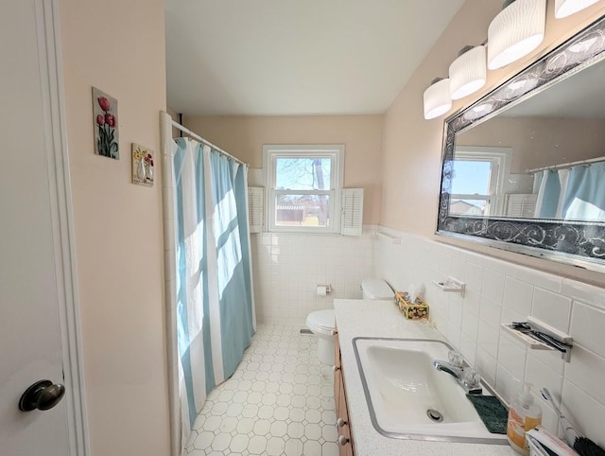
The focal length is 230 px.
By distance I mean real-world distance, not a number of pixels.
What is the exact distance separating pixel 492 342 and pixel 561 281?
1.17 ft

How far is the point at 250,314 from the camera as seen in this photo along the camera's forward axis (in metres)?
2.37

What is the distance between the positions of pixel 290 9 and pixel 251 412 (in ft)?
7.64

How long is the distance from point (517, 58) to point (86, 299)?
144 centimetres

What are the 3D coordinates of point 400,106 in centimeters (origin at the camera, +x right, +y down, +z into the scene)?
(79, -98, 188)

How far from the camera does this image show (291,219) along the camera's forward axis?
2.55 metres

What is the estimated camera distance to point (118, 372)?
0.79 meters

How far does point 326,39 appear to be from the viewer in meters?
1.33

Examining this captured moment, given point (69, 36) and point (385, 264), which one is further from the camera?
point (385, 264)

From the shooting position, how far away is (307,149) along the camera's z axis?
7.93ft

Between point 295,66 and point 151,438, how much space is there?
215cm

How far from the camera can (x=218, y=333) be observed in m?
1.71

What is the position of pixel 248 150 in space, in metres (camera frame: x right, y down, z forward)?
(-0.58, -0.82, 2.48)

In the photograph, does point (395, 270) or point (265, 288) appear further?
point (265, 288)

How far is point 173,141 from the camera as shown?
1.22 metres

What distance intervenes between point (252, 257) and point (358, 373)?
1.84 metres

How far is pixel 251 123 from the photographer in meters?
2.44

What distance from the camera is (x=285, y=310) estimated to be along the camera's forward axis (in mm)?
2559

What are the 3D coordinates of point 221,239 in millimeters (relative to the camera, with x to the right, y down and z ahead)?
(-642, 94, 1854)

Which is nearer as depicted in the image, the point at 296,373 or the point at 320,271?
the point at 296,373

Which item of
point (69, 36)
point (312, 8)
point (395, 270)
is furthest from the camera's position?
point (395, 270)

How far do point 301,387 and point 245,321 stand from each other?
2.49 feet

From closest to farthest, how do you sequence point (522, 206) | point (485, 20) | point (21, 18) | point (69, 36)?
point (21, 18), point (69, 36), point (522, 206), point (485, 20)
